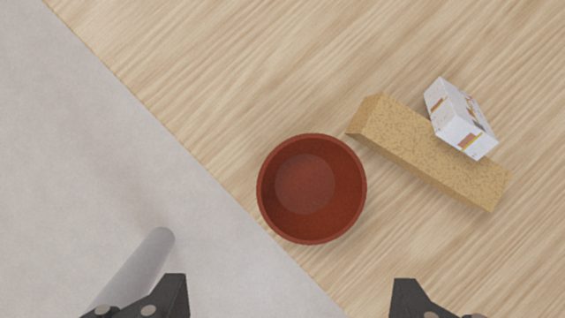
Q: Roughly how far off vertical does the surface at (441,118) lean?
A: 0°.
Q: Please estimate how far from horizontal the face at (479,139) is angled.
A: 36°.
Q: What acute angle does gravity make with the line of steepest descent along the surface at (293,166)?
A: 90°.
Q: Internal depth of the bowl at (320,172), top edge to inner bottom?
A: 3.2 cm.
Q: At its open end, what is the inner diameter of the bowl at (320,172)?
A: 8.6 cm.
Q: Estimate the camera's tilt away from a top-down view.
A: 9°.
